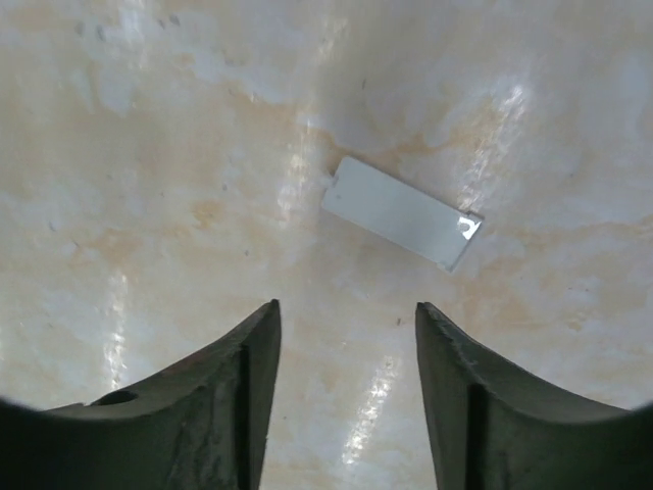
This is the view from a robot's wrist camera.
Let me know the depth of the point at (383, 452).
9.5in
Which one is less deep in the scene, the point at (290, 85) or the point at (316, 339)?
the point at (290, 85)
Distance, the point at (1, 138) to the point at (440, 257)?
7.2in
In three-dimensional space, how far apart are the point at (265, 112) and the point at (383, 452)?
7.4in
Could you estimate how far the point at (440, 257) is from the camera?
7.1in
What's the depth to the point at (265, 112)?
6.5in
